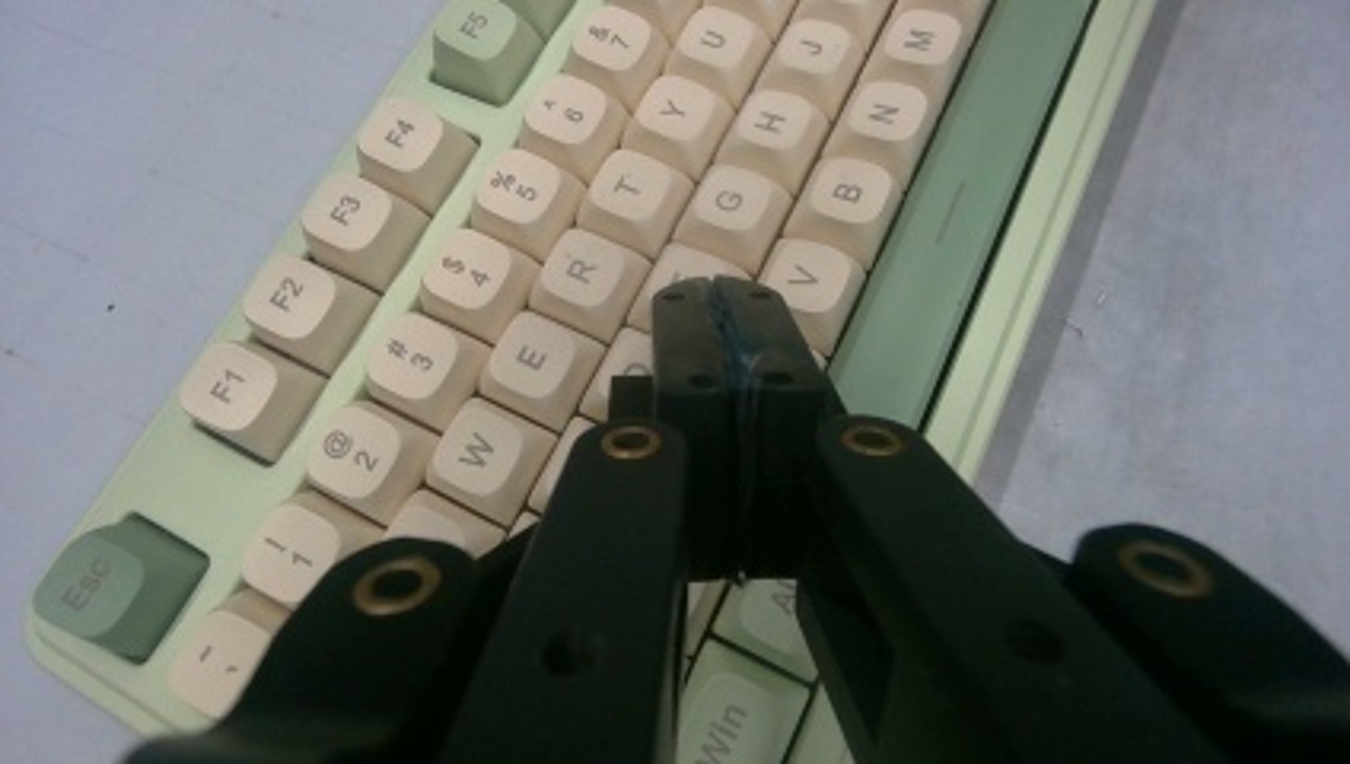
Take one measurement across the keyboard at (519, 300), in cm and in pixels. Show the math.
Physical size: about 19.5 cm
Edge pixels: (154, 421), (1113, 105)
Size in pixels = sqrt((1113 - 154)^2 + (421 - 105)^2) = 1010 px
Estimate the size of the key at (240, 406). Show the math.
Physical size: about 1.7 cm
Edge pixels: (223, 438), (271, 352)
Size in pixels = sqrt((271 - 223)^2 + (438 - 352)^2) = 98 px
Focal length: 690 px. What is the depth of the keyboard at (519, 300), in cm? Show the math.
Depth = focal length * physical size / size in pixels = 690 * 19.5 / 1010 = 13.3 cm
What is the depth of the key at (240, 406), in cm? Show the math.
Depth = focal length * physical size / size in pixels = 690 * 1.7 / 98 = 12.0 cm
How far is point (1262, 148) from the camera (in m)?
0.147
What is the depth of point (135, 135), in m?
0.200
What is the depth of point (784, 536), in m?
0.088
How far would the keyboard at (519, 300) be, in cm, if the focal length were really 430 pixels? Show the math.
Depth = focal length * physical size / size in pixels = 430 * 19.5 / 1010 = 8.3 cm
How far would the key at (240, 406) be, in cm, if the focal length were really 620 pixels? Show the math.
Depth = focal length * physical size / size in pixels = 620 * 1.7 / 98 = 10.8 cm
